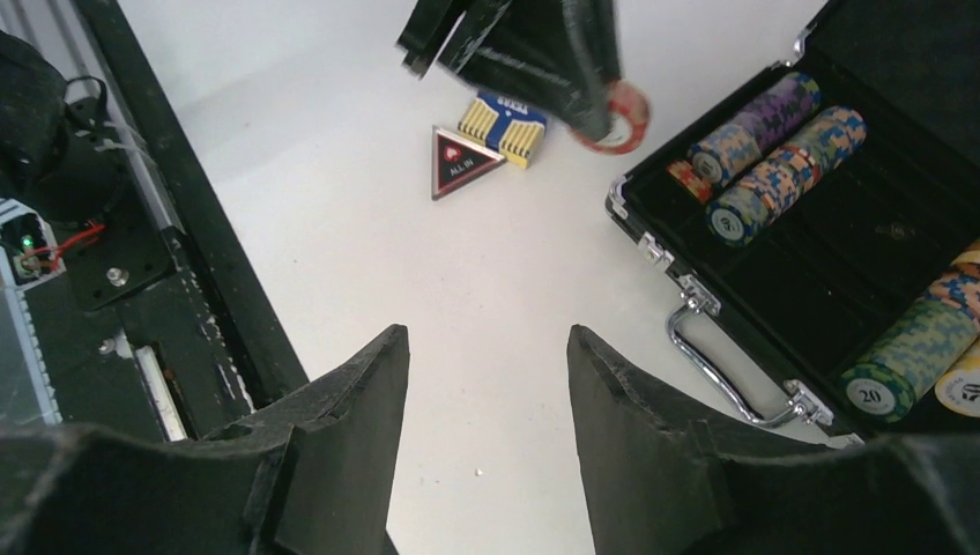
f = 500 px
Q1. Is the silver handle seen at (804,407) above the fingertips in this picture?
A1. no

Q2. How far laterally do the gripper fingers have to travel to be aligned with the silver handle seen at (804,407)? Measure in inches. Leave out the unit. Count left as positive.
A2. -7.9

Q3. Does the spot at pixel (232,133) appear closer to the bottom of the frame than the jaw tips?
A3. no

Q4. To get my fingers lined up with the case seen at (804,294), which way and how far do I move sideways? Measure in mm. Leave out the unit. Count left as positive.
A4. -234

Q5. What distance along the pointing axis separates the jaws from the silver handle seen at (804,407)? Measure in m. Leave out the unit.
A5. 0.053

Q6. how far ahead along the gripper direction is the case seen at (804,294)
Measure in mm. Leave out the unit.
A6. 141

